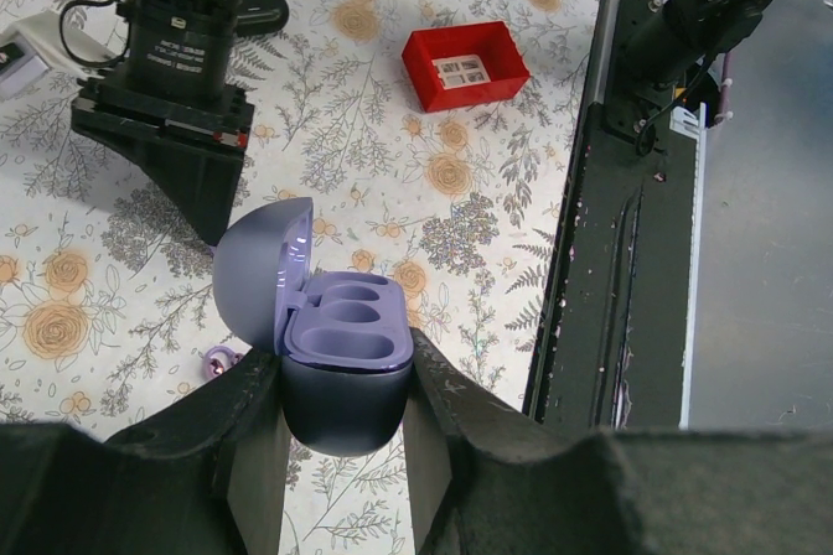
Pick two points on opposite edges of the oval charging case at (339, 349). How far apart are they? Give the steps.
Actual size: about 5.6 cm
Edge pixels: (255, 211), (392, 435)
Size in pixels = sqrt((392 - 255)^2 + (435 - 211)^2) = 263 px
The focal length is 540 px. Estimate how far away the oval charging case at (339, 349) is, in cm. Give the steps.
Distance = focal length * actual size / size in pixels = 540 * 5.6 / 263 = 11.5 cm
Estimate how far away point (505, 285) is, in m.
0.442
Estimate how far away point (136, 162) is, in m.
0.328
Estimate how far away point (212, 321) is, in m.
0.379
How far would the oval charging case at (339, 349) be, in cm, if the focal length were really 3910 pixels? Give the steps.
Distance = focal length * actual size / size in pixels = 3910 * 5.6 / 263 = 83.3 cm
